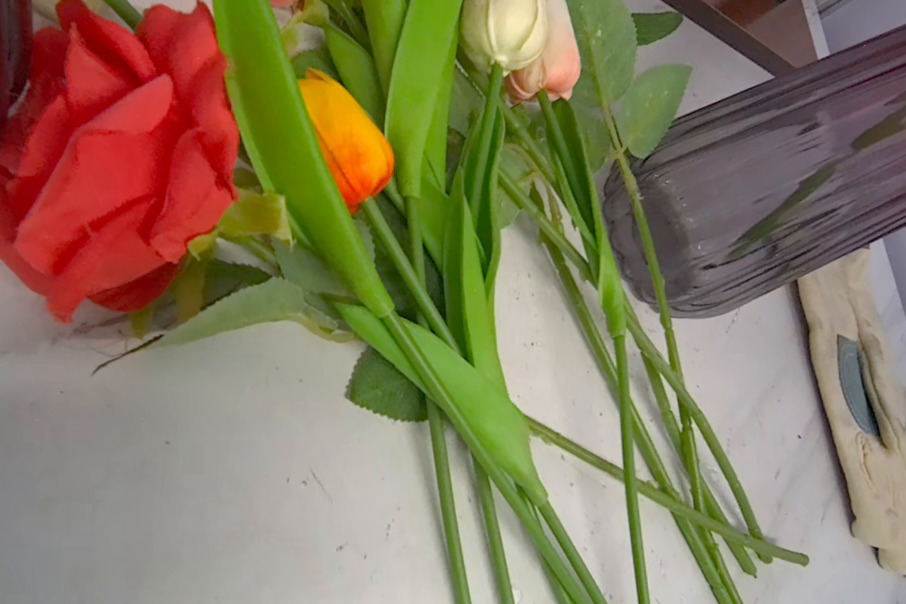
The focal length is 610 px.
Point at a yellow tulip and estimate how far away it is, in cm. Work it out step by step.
Location: (354, 143)
Edge pixels: (321, 72), (375, 193)
Apparent span = √((375 − 321)² + (193 − 72)²) = 133 px
Actual span ≈ 4.1 cm
Distance from the camera = focal length × actual span / apparent span = 610 × 4.1 / 133 = 18.8 cm
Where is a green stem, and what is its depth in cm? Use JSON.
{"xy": [486, 497], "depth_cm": 23.2}
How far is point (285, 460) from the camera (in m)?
0.20
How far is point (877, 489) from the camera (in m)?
0.42
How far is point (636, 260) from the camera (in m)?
0.33
